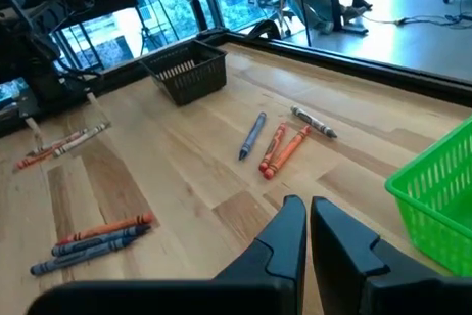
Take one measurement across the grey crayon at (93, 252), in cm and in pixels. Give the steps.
Actual span ≈ 9.2 cm
Edge pixels: (31, 271), (136, 239)
Span in pixels = √((136 − 31)² + (271 − 239)²) = 110 px
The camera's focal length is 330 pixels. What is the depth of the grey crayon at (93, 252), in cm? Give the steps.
Distance from the camera = focal length × actual span ÷ span in pixels = 330 × 9.2 ÷ 110 = 27.6 cm
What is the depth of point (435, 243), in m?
0.203
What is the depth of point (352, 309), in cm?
6.5
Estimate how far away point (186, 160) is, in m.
0.388
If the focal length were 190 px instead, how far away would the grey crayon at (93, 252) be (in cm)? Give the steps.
Distance from the camera = focal length × actual span ÷ span in pixels = 190 × 9.2 ÷ 110 = 15.9 cm
